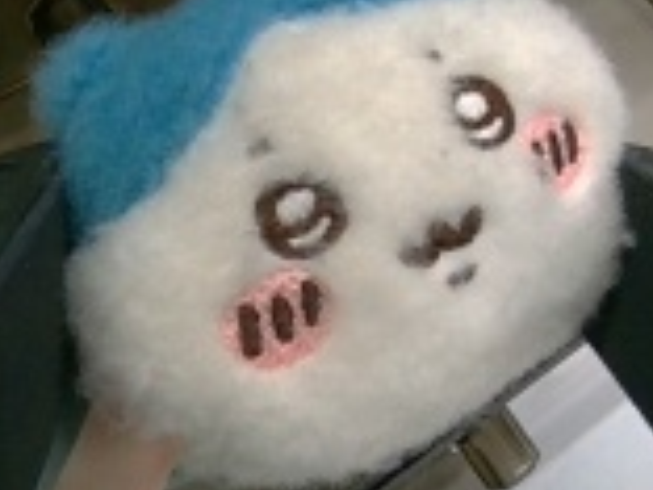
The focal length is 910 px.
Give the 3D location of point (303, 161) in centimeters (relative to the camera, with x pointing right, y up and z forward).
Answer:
(-0.2, 0.8, 8.3)

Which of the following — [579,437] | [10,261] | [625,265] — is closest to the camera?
[10,261]

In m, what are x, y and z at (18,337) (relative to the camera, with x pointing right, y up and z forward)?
(-0.026, -0.008, 0.076)

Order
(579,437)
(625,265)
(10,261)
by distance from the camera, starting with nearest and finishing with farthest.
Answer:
(10,261), (625,265), (579,437)

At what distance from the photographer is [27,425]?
0.080 metres

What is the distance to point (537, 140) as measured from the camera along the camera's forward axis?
89 mm

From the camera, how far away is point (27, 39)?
0.120 metres

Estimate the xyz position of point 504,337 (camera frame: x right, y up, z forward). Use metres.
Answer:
(0.017, -0.009, 0.091)

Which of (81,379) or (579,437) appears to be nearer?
(81,379)

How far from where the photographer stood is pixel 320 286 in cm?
8.5

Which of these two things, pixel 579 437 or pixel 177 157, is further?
pixel 579 437

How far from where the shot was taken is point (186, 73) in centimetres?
8.4

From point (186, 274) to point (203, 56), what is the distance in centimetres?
2.0

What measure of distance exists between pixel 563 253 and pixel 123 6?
0.068m

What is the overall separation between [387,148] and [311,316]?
1.7 cm

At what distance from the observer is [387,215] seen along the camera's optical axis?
0.278ft

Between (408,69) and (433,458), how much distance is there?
0.071 metres

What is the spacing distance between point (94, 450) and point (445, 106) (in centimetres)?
4.7

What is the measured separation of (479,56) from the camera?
87 mm

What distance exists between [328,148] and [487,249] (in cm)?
1.9

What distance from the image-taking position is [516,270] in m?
0.090

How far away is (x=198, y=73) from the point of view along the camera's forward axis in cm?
8.4
